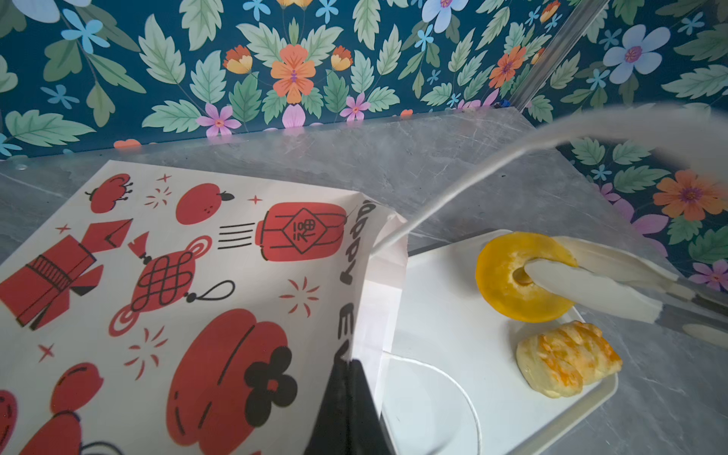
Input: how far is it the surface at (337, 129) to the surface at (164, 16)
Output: 26.4 cm
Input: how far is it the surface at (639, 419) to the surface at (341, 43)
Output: 60.6 cm
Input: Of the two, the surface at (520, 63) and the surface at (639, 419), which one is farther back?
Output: the surface at (520, 63)
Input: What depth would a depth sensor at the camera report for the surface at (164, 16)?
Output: 29.1 cm
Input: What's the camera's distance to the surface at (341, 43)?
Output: 39.1 cm
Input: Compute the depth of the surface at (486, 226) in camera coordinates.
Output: 41.3 cm
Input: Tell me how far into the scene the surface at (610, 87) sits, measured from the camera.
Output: 51.6 cm
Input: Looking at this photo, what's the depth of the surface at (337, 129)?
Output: 46.5 cm
